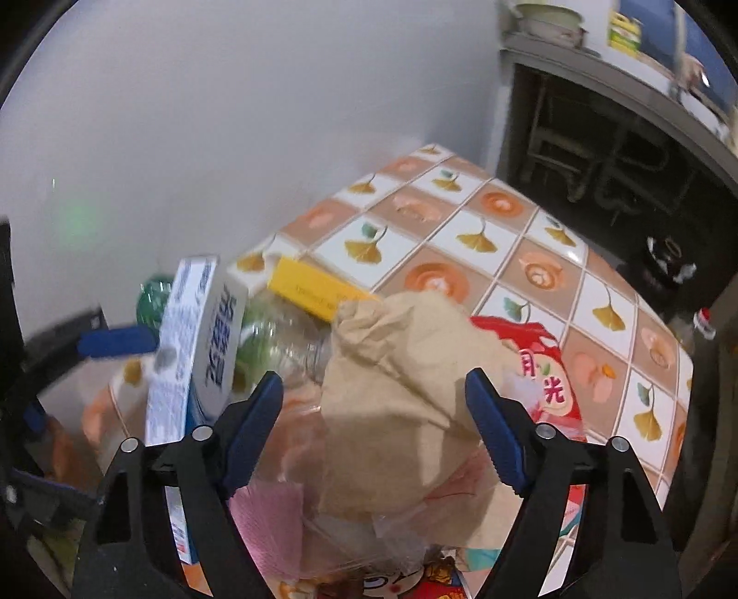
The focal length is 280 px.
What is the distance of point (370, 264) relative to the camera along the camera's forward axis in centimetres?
31.6

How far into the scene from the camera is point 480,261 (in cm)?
31.5

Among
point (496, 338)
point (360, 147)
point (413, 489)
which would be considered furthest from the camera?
point (360, 147)

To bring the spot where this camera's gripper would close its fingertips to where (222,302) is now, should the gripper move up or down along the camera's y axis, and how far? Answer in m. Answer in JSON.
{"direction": "up", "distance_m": 0.037}

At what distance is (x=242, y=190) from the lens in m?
0.306

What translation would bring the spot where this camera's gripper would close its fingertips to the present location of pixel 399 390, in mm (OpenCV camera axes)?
(10, 6, 5)

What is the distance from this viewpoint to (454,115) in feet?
1.934

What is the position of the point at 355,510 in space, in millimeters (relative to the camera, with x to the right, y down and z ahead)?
(-11, 109, 121)

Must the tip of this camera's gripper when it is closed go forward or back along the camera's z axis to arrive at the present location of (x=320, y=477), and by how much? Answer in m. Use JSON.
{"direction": "forward", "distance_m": 0.060}

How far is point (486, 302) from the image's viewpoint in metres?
0.282

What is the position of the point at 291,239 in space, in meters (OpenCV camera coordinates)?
(-0.107, -0.080, 0.341)

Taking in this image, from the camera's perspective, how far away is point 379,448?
126 mm

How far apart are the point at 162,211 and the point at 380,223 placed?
268mm

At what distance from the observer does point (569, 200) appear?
1076 millimetres

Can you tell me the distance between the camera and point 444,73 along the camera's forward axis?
459 mm

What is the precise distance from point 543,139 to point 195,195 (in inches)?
55.37

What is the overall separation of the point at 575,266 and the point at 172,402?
431mm

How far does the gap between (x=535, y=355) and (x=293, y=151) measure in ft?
1.210

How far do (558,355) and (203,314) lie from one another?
0.894ft

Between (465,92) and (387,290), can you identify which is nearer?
(387,290)

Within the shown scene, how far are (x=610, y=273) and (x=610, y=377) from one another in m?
0.162

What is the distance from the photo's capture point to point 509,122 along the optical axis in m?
0.778

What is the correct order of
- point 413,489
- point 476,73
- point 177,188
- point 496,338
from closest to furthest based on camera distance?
point 413,489 → point 496,338 → point 177,188 → point 476,73

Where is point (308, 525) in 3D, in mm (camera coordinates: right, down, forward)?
(-52, 170, 164)

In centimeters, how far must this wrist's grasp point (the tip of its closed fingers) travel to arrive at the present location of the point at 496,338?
7.0

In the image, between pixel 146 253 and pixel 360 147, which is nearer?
pixel 146 253

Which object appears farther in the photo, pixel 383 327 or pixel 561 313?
pixel 561 313
